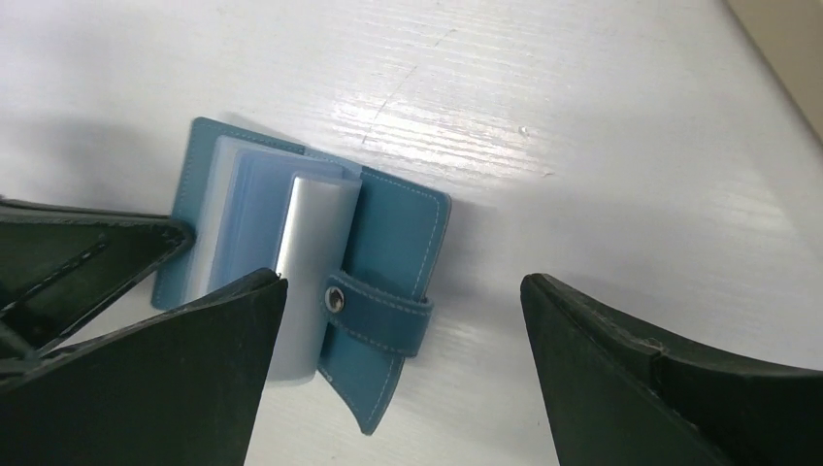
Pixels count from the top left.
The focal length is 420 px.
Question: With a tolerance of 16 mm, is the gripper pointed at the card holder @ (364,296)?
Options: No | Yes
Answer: No

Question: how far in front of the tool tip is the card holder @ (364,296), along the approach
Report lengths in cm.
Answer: 0.9 cm

